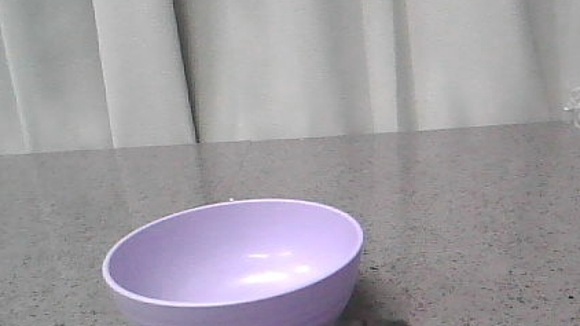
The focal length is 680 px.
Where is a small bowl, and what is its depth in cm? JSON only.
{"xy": [228, 285], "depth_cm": 40.3}
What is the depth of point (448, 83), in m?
0.798
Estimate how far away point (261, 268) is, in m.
0.411
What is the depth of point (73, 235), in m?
0.541
